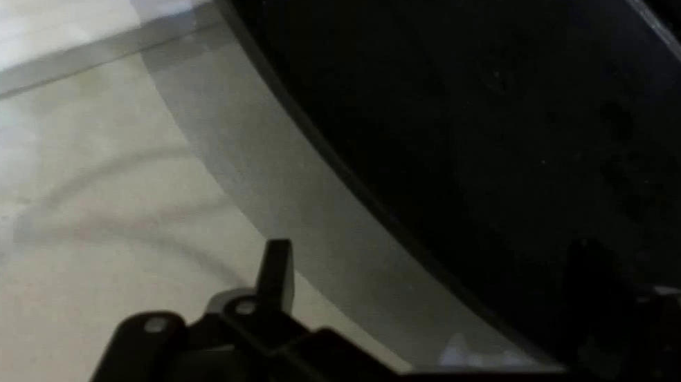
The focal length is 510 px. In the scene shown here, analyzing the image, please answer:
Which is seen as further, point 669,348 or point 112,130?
point 112,130

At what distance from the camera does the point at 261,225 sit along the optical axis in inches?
8.46

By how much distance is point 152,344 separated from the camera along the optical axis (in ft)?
0.323

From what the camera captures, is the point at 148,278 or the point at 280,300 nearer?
the point at 280,300

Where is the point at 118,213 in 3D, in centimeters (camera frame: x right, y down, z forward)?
(-8.6, 0.9, 19.6)

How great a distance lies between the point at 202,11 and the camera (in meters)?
0.249

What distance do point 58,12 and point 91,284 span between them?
12.1 centimetres

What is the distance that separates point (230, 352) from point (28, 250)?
113mm

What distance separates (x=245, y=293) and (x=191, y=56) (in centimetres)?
15.9

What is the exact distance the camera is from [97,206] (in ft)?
0.640

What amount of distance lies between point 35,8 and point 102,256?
0.113 metres

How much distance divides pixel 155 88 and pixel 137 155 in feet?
0.118

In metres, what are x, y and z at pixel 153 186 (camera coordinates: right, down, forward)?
(-0.076, -0.002, 0.206)

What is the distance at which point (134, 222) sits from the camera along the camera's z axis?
7.75 inches

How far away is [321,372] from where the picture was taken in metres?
0.085

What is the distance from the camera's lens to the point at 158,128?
0.719 feet

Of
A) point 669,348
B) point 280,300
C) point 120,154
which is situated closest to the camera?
point 669,348

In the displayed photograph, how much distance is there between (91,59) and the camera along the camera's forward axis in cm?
22.2

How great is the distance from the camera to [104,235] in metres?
0.191

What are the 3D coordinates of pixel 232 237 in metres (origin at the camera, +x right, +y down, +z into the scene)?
(-0.044, 0.019, 0.207)

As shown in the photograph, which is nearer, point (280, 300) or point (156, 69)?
point (280, 300)

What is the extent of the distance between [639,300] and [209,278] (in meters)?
0.144

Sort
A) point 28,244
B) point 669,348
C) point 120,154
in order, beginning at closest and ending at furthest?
point 669,348 < point 28,244 < point 120,154
